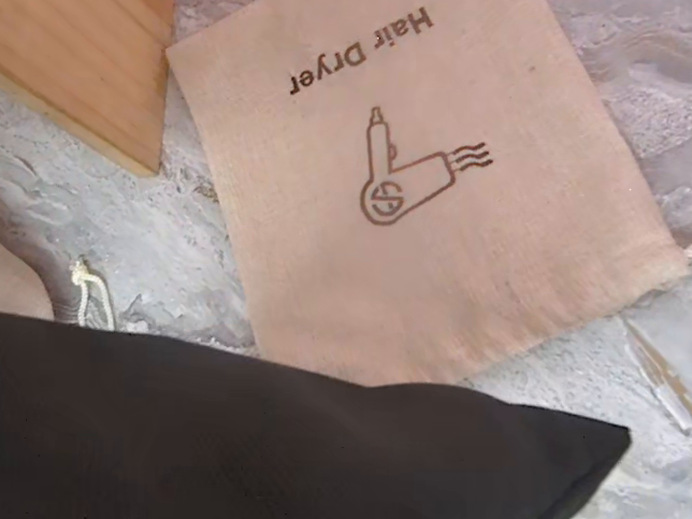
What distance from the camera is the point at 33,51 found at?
32.5 cm

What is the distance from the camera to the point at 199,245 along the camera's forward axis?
1.374 ft

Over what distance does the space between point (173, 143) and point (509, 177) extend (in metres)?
0.20

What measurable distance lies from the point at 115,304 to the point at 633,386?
28.1 centimetres

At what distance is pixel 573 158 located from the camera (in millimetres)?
368

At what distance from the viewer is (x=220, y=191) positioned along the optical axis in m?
0.42

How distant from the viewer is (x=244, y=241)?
1.343 feet

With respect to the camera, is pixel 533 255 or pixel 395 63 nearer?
pixel 533 255

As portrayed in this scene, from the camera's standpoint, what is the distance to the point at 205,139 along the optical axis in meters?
0.43

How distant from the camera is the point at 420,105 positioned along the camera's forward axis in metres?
0.40

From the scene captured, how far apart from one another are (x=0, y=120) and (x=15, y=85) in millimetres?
188

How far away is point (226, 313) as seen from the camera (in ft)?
1.33

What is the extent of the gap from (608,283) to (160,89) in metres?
0.28

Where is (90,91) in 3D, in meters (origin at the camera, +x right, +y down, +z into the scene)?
(-0.136, -0.084, 0.370)

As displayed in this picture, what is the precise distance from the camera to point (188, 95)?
0.43m

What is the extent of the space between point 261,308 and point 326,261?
1.71 inches

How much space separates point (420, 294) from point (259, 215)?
4.00 inches

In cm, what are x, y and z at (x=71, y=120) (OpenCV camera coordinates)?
(-14.0, -6.7, 35.5)

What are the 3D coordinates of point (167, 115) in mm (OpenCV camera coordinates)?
(-114, -86, 444)
